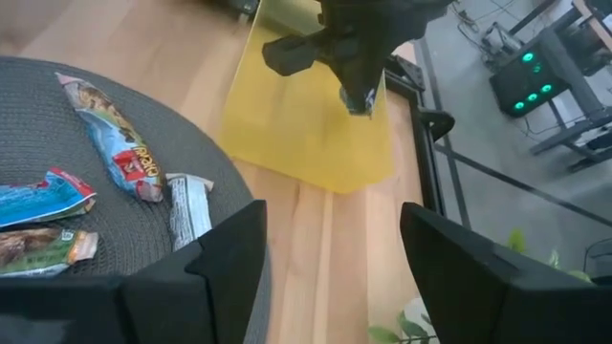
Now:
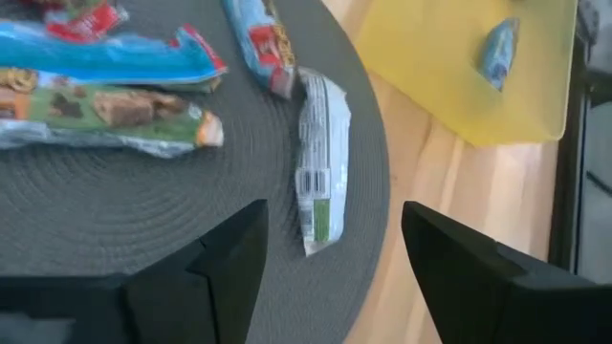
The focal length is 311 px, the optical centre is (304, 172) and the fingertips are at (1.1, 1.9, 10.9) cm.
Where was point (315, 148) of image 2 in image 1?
[182, 237]
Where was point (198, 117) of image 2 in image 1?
[70, 239]
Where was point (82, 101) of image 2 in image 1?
out of view
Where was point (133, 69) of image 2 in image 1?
[1, 214]
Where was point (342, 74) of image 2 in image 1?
[207, 167]
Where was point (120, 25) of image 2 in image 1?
out of view
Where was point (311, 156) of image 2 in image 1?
[180, 244]
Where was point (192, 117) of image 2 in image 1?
[64, 240]
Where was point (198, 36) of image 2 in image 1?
[64, 174]
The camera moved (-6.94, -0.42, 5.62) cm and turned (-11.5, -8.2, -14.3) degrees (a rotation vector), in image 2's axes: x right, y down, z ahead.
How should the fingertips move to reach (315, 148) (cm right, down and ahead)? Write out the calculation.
Same point in image 1: (182, 237)
Lens distortion: small
Corrected for the turn = (182, 237) rotated by (11.5, 8.2, 14.3) degrees = (228, 148)
Disparity in x = 228 - 315 = -87 px
Pixels from centre = 228 - 304 = -76 px
Depth = (focal length · move right - pixels from centre · move ahead) / disparity = (311 · (-6.94) - (-76) · 5.62) / (-87) = (-2158.34 - (-427.12)) / (-87) = -1731.22 / (-87) = 19.9 cm
Right of the camera = (x - centre x) · depth / focal length = (315 - 304) · 19.9 / 311 = 0.7 cm
Down from the camera = (y - centre y) · depth / focal length = (148 - 172) · 19.9 / 311 = -1.5 cm
From the fingertips = (right, down, depth) - fingertips = (0.7, -1.5, 19.9) - (1.1, 1.9, 10.9) = (-0.4, -3.4, 9.0) cm
Between the fingers? no
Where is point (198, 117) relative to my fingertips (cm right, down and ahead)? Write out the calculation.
Same point in image 1: (70, 239)
Lens distortion: small
Corrected for the turn = (70, 239) rotated by (11.5, 8.2, 14.3) degrees = (133, 124)
Disparity in x = 133 - 198 = -65 px
Pixels from centre = 133 - 304 = -171 px
Depth = (focal length · move right - pixels from centre · move ahead) / disparity = (311 · (-6.94) - (-171) · 5.62) / (-65) = (-2158.34 - (-961.02)) / (-65) = -1197.32 / (-65) = 18.4 cm
Right of the camera = (x - centre x) · depth / focal length = (198 - 304) · 18.4 / 311 = -6.3 cm
Down from the camera = (y - centre y) · depth / focal length = (117 - 172) · 18.4 / 311 = -3.3 cm
From the fingertips = (right, down, depth) - fingertips = (-6.3, -3.3, 18.4) - (1.1, 1.9, 10.9) = (-7.4, -5.2, 7.5) cm
Between the fingers? no
